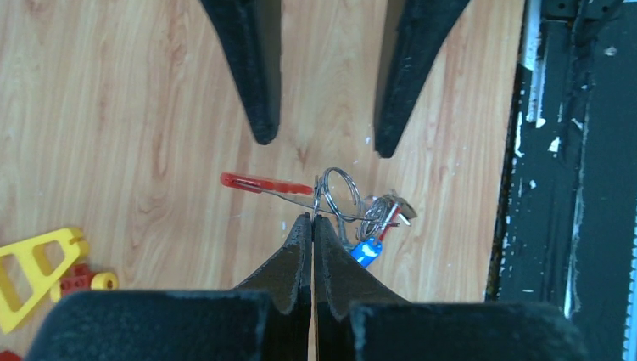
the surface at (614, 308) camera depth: 0.348 m
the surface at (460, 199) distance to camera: 0.370 m
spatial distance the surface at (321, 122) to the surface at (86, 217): 0.287 m
